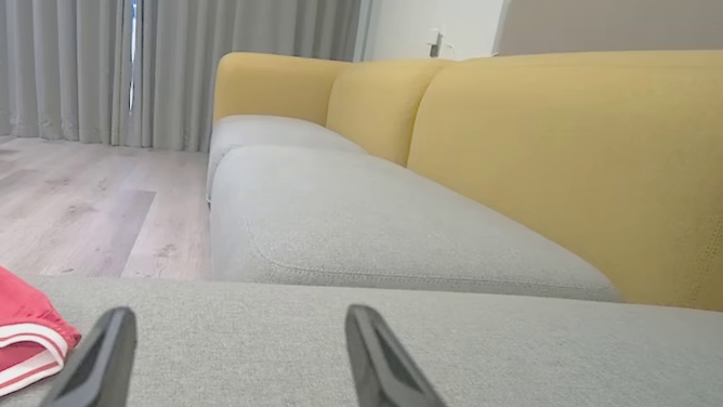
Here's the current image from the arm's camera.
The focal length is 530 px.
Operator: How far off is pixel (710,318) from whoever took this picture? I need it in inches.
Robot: 24.8 in
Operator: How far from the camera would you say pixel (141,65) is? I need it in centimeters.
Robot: 351.6 cm
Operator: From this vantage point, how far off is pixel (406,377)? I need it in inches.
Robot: 3.4 in
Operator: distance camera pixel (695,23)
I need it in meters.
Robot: 1.304 m
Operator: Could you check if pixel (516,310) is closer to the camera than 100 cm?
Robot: yes
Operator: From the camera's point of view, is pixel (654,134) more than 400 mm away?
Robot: yes
